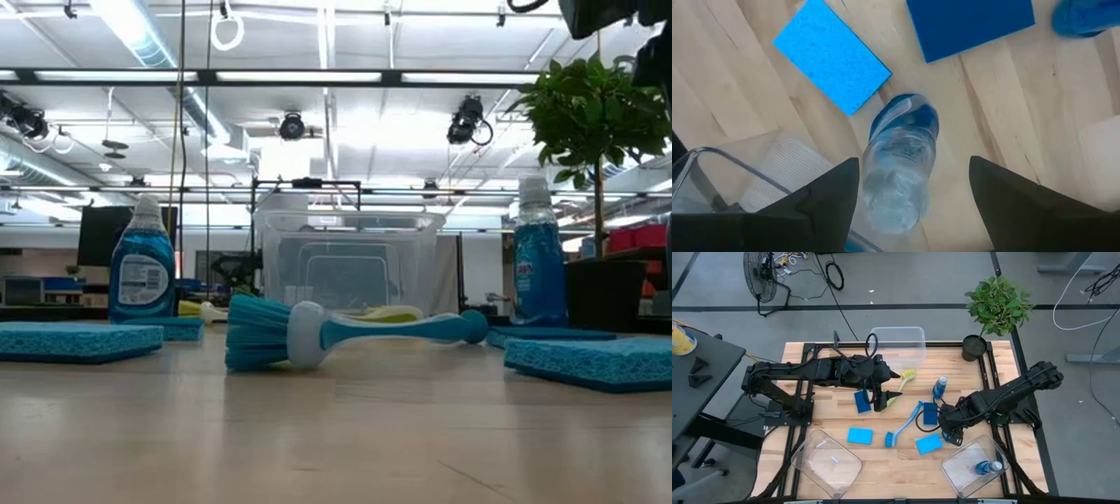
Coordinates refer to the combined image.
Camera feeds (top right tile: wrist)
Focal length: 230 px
Q: What's the straight-line gap from fingertip to the upright blue soap bottle seen at (x=900, y=171)?
A: 0.5 inches, roughly.
